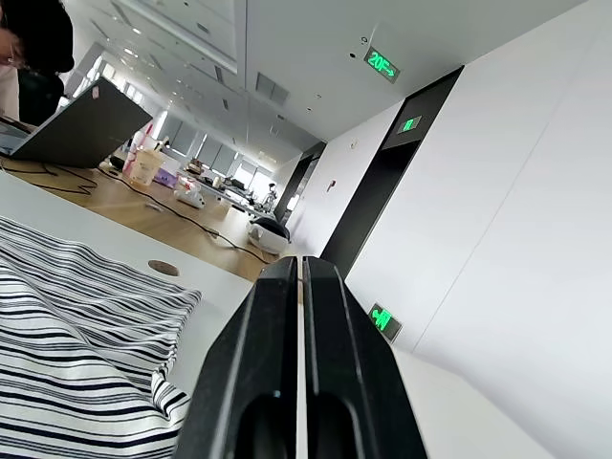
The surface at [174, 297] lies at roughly 36.4 cm from the camera.
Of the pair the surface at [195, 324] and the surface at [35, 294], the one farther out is the surface at [195, 324].
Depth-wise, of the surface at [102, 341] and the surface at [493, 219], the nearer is the surface at [102, 341].
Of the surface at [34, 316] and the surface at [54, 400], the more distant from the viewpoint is the surface at [34, 316].
